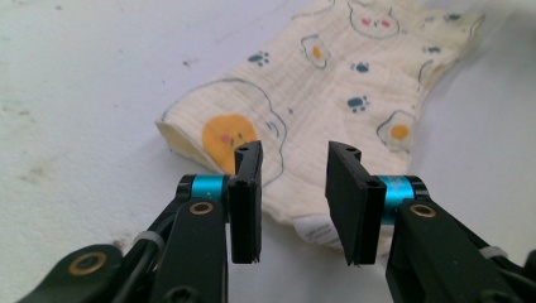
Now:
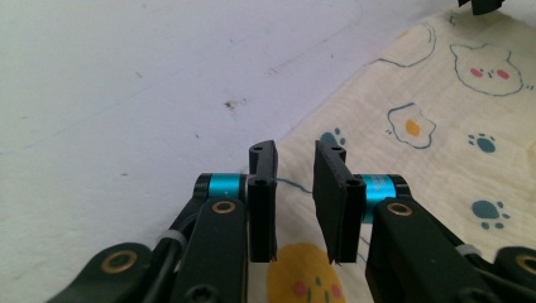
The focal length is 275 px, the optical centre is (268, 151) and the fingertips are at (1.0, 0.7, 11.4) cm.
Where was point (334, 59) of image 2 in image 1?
[263, 30]
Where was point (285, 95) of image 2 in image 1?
[226, 55]
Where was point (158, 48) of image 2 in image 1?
[133, 34]
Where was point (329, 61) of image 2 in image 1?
[260, 31]
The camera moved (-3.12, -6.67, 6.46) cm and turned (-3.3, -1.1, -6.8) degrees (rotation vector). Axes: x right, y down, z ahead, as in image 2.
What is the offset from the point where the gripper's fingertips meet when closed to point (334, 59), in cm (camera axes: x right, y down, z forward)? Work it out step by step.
Same point in image 1: (263, 30)
Lens distortion: small
Without the rotation = (263, 30) rotated by (3.3, 1.1, 6.8) degrees = (284, 11)
Parallax in x = 284 - 334 = -50 px
Pixels from centre = 284 - 268 = 16 px
Depth = (focal length * move right - pixels from centre * move ahead) / parallax = (275 * (-3.12) - 16 * 6.46) / (-50) = (-858 - 103.36) / (-50) = -961.36 / (-50) = 19.2 cm
Right of the camera = (x - centre x) * depth / focal length = (334 - 268) * 19.2 / 275 = 4.6 cm
Down from the camera = (y - centre y) * depth / focal length = (59 - 151) * 19.2 / 275 = -6.4 cm
Offset = (right, down, depth) - fingertips = (4.6, -6.4, 19.2) - (1.0, 0.7, 11.4) = (3.6, -7.1, 7.8) cm
Between the fingers? no
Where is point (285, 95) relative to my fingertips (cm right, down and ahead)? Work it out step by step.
Same point in image 1: (226, 55)
Lens distortion: small
Without the rotation = (226, 55) rotated by (3.3, 1.1, 6.8) degrees = (243, 33)
Parallax in y = 33 - 95 = -62 px
Pixels from centre = 33 - 151 = -118 px
Depth = (focal length * move down - pixels from centre * move ahead) / parallax = (275 * (-6.67) - (-118) * 6.46) / (-62) = (-1834.25 - (-762.28)) / (-62) = -1071.97 / (-62) = 17.3 cm
Right of the camera = (x - centre x) * depth / focal length = (285 - 268) * 17.3 / 275 = 1.1 cm
Down from the camera = (y - centre y) * depth / focal length = (95 - 151) * 17.3 / 275 = -3.5 cm
Offset = (right, down, depth) - fingertips = (1.1, -3.5, 17.3) - (1.0, 0.7, 11.4) = (0.1, -4.2, 5.9) cm
Between the fingers? no
